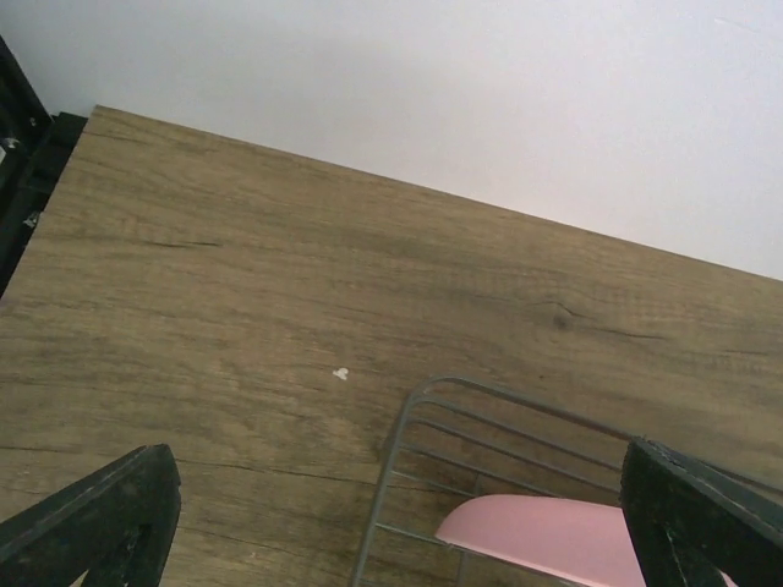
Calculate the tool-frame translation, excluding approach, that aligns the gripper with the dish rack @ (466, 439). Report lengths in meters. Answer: The gripper should go 0.047 m right and 0.154 m down.
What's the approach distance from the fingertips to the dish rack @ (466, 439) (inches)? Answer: Estimated 7.3 in.
